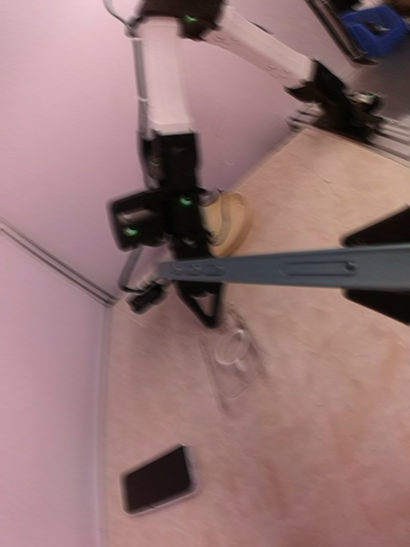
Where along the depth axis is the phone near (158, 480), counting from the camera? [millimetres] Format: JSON {"answer_mm": 343}
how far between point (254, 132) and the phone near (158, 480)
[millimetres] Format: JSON {"answer_mm": 767}
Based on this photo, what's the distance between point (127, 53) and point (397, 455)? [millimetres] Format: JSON {"answer_mm": 827}
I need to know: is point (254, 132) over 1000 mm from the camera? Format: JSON {"answer": false}
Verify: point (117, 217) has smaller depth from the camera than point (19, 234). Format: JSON {"answer": true}
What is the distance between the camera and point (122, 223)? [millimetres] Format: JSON {"answer_mm": 363}
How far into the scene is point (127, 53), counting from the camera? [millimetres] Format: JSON {"answer_mm": 549}
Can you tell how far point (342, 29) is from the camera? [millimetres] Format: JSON {"answer_mm": 556}
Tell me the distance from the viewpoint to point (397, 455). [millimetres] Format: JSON {"answer_mm": 194}
